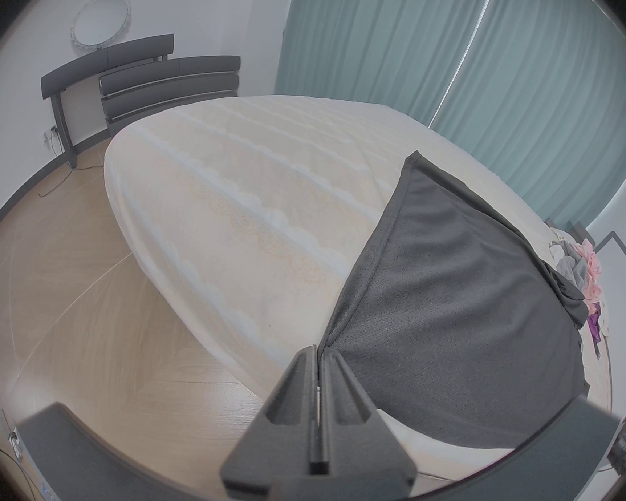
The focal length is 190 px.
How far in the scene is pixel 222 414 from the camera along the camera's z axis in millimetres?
334

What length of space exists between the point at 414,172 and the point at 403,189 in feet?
0.285

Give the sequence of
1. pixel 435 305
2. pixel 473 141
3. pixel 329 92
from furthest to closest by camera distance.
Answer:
pixel 329 92 → pixel 473 141 → pixel 435 305

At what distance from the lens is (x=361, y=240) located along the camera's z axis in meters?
0.155

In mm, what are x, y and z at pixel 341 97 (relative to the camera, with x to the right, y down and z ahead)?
(255, -1439, 1477)

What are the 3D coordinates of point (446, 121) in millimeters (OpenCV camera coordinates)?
(1005, -992, 1064)

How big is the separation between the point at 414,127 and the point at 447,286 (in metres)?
0.878

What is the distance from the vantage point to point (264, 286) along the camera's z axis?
0.118 metres

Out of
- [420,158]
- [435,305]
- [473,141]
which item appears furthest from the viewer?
[473,141]

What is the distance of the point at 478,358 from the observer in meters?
0.103

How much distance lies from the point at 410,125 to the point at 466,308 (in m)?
0.902

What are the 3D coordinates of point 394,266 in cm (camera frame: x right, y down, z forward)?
(6.2, 1.2, 13.5)

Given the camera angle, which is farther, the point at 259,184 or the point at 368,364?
the point at 259,184

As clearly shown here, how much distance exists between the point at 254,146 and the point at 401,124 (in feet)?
2.371

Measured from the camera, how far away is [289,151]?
221 mm

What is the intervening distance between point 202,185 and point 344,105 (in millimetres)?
657

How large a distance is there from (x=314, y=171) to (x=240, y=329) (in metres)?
0.173

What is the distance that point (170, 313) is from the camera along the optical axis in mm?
440

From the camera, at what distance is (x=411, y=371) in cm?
9.2

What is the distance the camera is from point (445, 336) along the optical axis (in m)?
0.108

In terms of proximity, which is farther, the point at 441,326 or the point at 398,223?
the point at 398,223

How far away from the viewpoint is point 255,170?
18.0 centimetres

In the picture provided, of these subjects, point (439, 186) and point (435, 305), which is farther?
point (439, 186)
